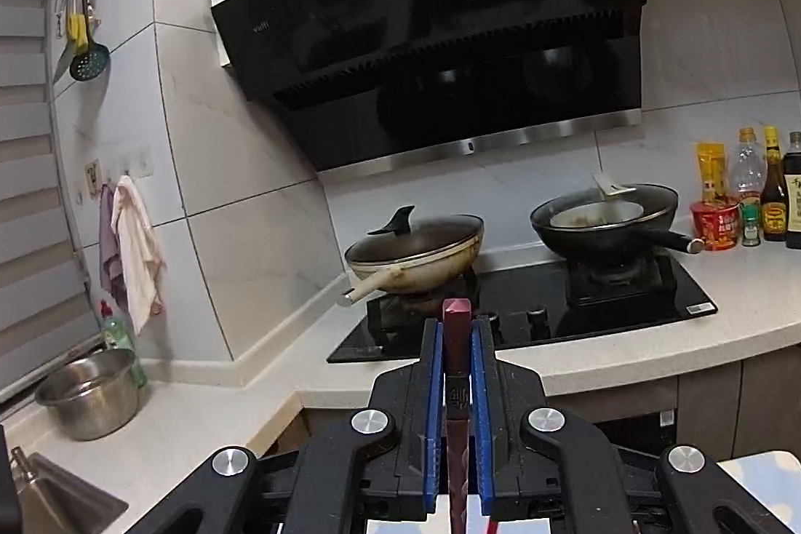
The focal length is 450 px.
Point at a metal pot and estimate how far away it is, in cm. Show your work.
Position in the image: (401, 256)
Edge pixels: (345, 260), (482, 237)
Size in the image = sqrt((482 - 345)**2 + (260 - 237)**2) = 139 px
Real size ~ 29.9 cm
Distance = focal length * real size / size in the image = 450 * 29.9 / 139 = 96.8 cm
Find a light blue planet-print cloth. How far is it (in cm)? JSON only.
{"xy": [773, 476], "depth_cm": 37.5}
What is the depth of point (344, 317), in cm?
110.6
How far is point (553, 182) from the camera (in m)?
1.19
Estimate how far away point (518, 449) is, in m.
0.07
